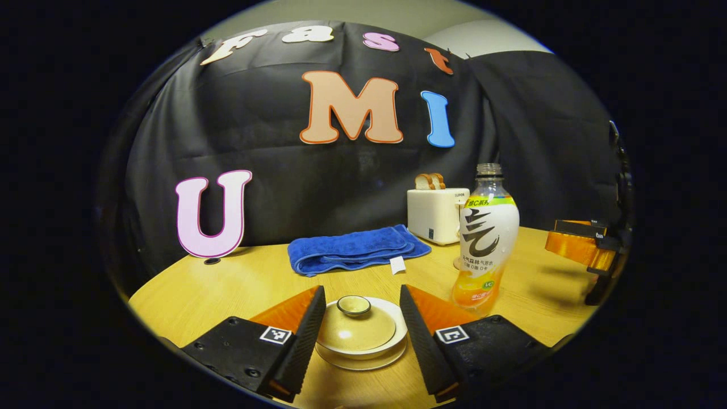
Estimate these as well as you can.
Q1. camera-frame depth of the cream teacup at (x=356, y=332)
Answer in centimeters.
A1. Maybe 10.6 centimeters.

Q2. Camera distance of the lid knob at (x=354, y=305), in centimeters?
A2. Roughly 12.7 centimeters.

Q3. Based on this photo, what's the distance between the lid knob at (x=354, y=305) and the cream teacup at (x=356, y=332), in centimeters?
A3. It's about 2.7 centimeters.

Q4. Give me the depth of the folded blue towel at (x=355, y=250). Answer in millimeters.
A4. That's 447 millimeters.

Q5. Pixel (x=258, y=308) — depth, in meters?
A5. About 0.221 meters.

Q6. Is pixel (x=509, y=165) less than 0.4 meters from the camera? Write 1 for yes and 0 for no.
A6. 0

